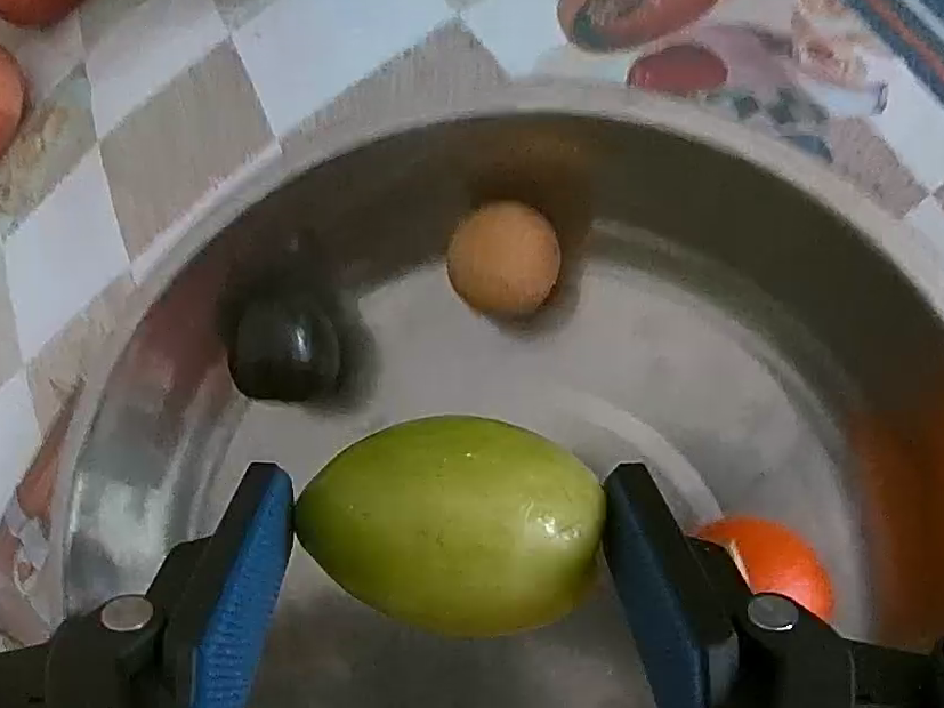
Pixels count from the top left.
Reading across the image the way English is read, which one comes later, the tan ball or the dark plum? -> the tan ball
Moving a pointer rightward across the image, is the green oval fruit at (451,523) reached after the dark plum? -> yes
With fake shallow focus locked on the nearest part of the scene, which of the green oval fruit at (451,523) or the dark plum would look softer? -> the dark plum
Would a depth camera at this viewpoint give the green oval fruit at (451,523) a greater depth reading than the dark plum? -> no
